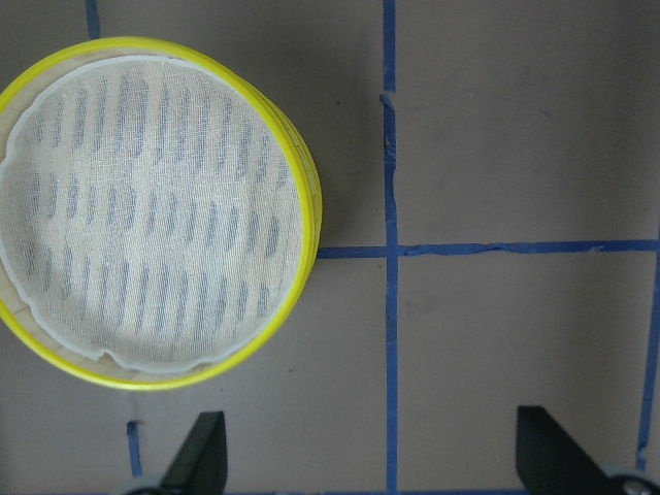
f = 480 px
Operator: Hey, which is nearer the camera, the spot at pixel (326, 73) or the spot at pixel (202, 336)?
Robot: the spot at pixel (202, 336)
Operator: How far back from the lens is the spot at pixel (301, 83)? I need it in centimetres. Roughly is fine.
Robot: 40 cm
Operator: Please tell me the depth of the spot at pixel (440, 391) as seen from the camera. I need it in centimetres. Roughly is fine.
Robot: 44 cm
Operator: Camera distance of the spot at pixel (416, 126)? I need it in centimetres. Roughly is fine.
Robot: 40 cm
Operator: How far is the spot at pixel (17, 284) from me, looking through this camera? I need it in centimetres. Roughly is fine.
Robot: 32 cm
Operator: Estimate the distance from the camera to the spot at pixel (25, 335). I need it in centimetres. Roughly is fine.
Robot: 31 cm
